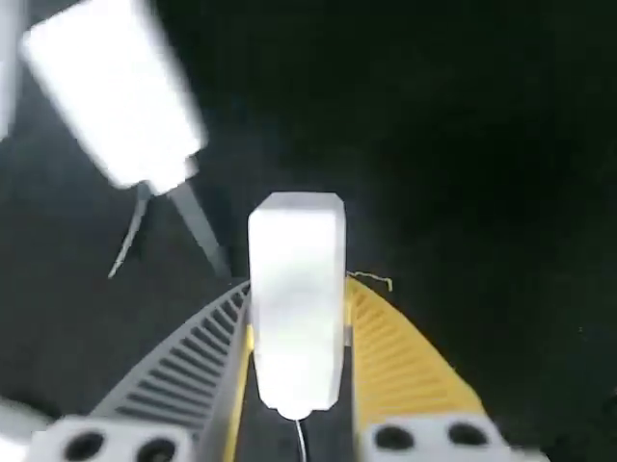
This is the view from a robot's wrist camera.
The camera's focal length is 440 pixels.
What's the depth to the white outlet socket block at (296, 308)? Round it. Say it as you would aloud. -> Eleven centimetres
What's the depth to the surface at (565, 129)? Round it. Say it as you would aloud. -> Fifteen centimetres
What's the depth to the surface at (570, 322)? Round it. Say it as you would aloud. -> Nineteen centimetres
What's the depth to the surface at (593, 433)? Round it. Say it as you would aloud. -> Twenty-two centimetres
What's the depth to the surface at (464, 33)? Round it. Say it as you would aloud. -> Fourteen centimetres
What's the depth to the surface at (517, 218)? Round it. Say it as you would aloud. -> Seventeen centimetres
